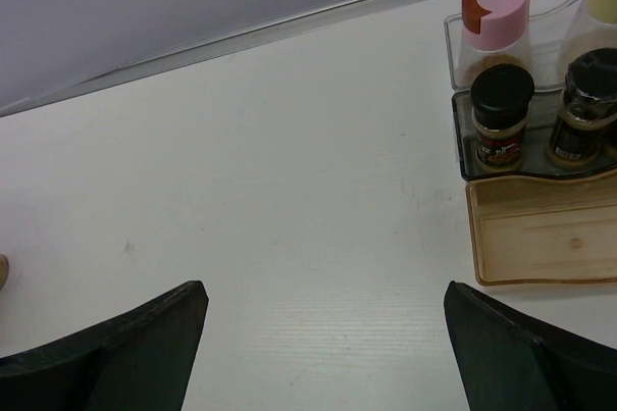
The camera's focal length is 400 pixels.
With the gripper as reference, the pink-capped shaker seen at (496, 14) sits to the right.
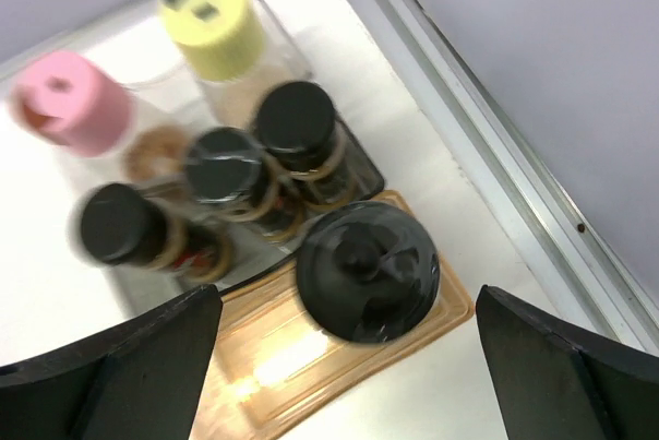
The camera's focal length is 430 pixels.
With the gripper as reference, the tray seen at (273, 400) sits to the left.
